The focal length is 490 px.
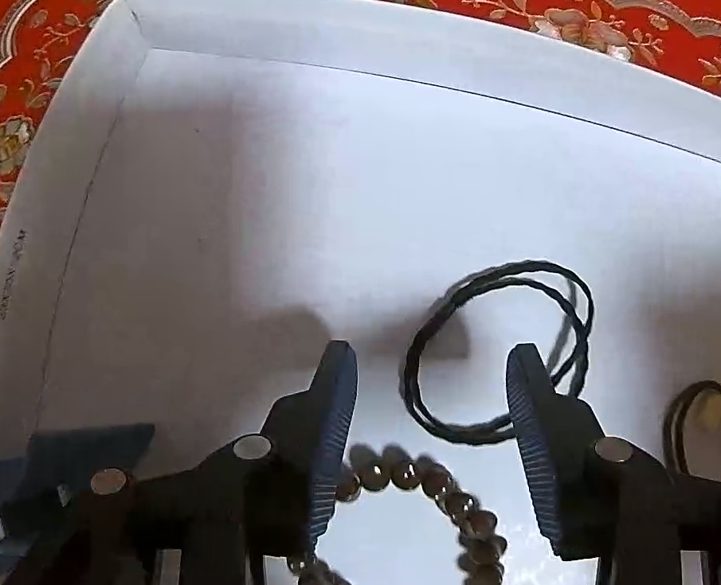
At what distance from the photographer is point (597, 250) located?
15.7 centimetres

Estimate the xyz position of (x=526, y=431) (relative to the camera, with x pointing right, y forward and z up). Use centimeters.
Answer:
(3.5, 9.9, -3.1)

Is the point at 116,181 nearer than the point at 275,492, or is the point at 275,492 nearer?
the point at 275,492

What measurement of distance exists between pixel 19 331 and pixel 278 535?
11.4 cm

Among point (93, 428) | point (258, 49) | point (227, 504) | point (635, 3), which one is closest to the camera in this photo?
point (227, 504)

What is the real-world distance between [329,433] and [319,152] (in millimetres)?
101

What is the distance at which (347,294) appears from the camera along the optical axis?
5.92 inches

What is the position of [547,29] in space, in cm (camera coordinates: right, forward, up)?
(7.9, 18.0, 11.4)

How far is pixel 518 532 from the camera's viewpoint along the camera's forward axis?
5.38 inches

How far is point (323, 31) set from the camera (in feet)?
0.496

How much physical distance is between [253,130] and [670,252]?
0.160m

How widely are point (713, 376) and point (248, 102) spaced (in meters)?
0.201

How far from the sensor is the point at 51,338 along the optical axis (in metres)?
0.144

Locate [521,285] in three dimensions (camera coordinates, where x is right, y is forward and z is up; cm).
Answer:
(5.2, 15.2, 0.2)

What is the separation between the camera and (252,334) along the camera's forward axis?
0.147m

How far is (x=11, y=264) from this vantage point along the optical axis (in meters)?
0.124

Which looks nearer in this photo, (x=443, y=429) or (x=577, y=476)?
(x=577, y=476)

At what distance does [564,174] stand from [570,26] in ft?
0.265

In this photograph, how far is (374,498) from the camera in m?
0.137

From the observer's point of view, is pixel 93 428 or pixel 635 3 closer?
pixel 93 428

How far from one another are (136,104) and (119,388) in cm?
10.2

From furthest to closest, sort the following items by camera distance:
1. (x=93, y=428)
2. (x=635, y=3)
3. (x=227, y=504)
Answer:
(x=635, y=3) → (x=93, y=428) → (x=227, y=504)

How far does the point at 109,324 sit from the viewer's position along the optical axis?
0.480ft
